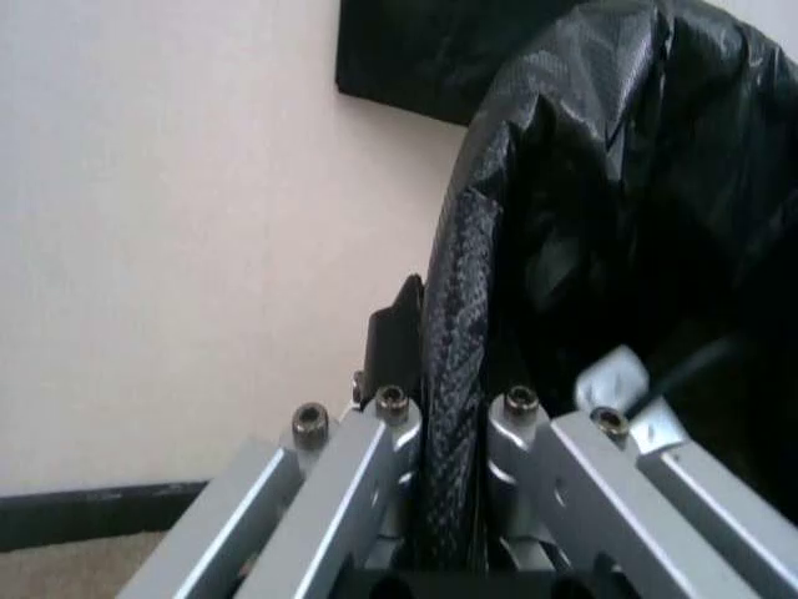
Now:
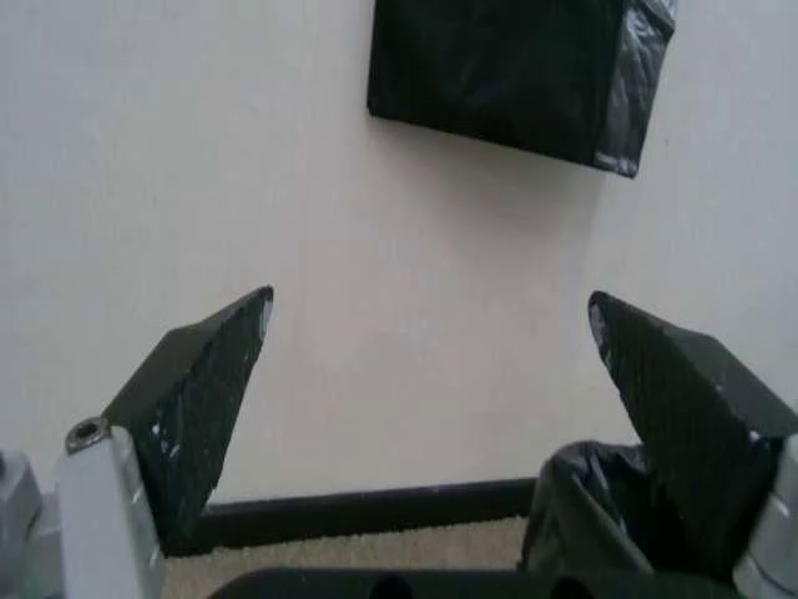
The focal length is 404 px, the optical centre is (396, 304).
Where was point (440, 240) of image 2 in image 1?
[417, 225]
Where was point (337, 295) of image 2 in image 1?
[306, 280]
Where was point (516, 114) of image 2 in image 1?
hidden
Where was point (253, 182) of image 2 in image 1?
[212, 164]
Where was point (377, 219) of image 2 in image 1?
[347, 203]
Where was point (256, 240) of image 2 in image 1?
[217, 224]
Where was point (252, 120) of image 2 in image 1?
[207, 98]
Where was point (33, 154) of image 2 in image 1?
out of view
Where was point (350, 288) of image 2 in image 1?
[321, 274]
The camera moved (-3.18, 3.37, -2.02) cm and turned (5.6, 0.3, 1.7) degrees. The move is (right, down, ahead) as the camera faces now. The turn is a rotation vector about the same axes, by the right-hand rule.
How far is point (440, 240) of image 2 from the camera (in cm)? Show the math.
Same point in image 1: (417, 225)
Lens distortion: small, but non-square pixels can throw off triangulation
Depth ~ 45.8 cm
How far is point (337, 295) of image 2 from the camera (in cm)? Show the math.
Same point in image 1: (306, 280)
Lens distortion: small
With the camera's turn undone = (306, 280) rotated by (-5.6, -0.3, -1.7) degrees = (304, 322)
Shift in x = 304 - 337 = -33 px
Pixels from centre = 304 - 396 = -92 px
Depth = (focal length * move right - pixels from centre * move ahead) / shift = (404 * (-3.18) - (-92) * (-2.02)) / (-33) = (-1284.72 - 185.84) / (-33) = -1470.56 / (-33) = 44.6 cm
